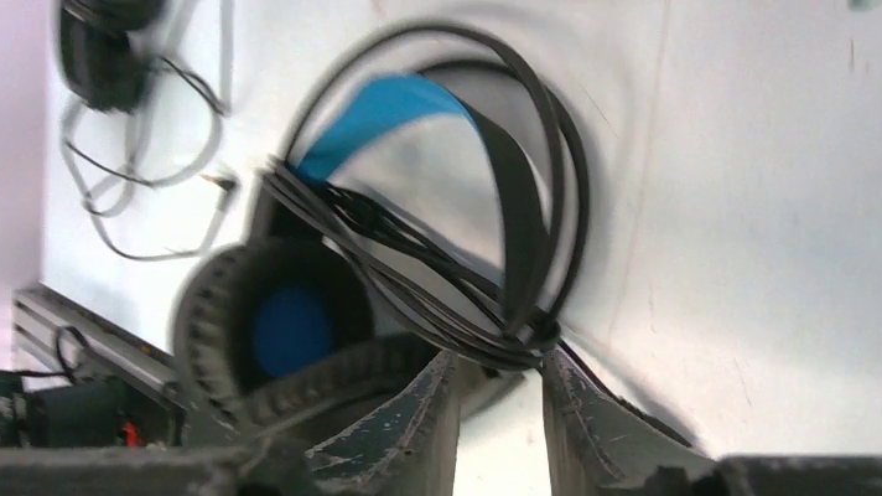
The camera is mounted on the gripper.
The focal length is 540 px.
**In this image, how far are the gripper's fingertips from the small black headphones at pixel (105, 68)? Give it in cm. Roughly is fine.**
45 cm

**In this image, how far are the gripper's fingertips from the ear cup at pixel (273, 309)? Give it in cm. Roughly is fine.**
14 cm

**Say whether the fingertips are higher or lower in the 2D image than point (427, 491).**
higher

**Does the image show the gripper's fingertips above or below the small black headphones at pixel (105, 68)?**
below

